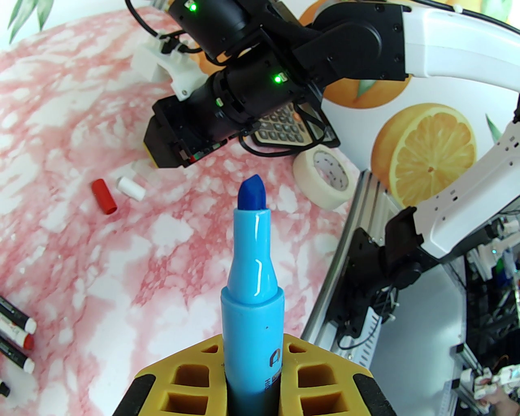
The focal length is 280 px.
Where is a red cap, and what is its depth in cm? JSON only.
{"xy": [100, 189], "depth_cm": 25.5}
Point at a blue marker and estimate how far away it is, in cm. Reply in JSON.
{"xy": [252, 298], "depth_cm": 5.5}
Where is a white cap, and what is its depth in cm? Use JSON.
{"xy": [127, 185], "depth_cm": 27.6}
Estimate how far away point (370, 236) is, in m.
0.488
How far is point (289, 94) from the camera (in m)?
0.185
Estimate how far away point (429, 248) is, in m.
0.271
